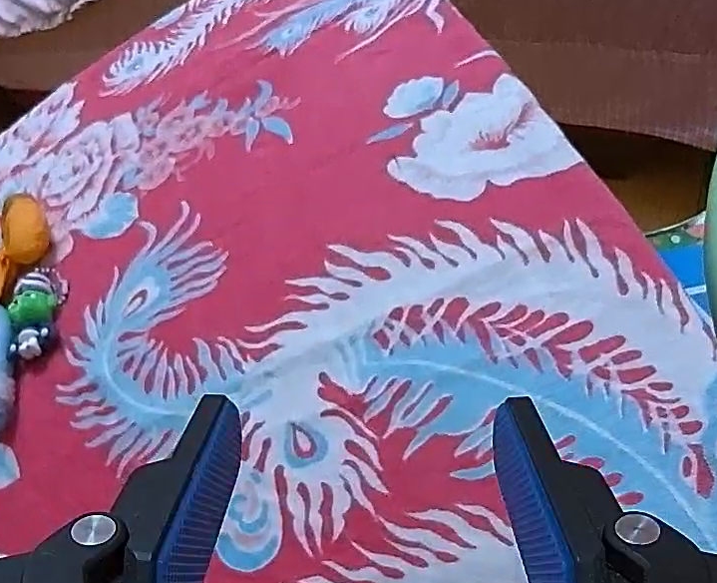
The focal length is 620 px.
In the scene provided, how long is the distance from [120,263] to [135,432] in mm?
88

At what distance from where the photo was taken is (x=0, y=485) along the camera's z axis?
0.757 feet

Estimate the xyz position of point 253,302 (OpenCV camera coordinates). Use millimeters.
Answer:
(-38, 4, 221)

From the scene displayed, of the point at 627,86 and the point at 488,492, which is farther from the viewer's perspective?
the point at 627,86

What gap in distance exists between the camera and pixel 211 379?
0.211m

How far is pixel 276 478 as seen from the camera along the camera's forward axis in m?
0.181

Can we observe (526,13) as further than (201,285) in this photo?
Yes

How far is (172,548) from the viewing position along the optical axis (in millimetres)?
80

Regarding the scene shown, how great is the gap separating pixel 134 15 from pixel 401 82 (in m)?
0.864

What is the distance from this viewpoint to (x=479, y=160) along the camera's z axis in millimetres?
211

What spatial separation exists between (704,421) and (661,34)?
1.767ft

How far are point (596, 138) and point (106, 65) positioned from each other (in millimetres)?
633

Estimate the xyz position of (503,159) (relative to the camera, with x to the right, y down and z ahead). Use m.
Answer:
(0.050, -0.045, 0.206)

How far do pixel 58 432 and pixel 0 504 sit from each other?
0.155ft

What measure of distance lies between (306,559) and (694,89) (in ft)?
2.011

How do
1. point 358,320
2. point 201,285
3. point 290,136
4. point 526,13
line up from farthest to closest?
point 526,13 → point 290,136 → point 201,285 → point 358,320

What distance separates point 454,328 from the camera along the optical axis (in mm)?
182

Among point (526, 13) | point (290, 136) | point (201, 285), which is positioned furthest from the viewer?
point (526, 13)

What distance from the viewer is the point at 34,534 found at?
0.209 metres

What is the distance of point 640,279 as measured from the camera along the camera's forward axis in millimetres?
163

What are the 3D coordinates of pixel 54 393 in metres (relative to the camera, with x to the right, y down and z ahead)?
(-0.132, 0.046, 0.243)

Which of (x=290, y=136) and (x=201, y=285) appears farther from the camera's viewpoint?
(x=290, y=136)

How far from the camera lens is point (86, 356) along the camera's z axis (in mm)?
246
